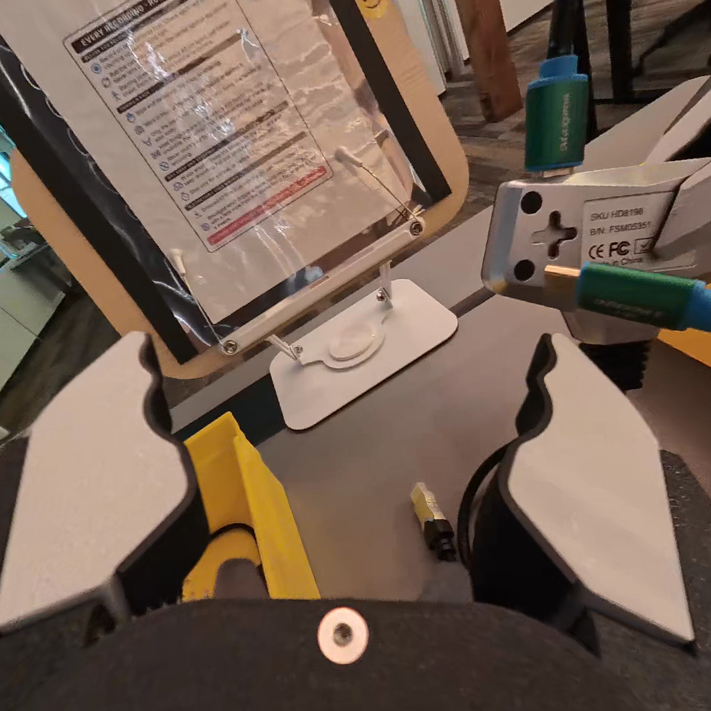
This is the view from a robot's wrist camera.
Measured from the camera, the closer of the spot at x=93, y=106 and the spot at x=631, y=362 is the spot at x=631, y=362.
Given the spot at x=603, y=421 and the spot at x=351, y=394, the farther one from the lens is the spot at x=351, y=394.
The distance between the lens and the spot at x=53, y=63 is 294 millimetres.
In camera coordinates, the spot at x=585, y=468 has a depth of 78 millimetres.
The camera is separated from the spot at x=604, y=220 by 140 millimetres.
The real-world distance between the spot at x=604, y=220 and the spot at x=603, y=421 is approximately 85 millimetres.
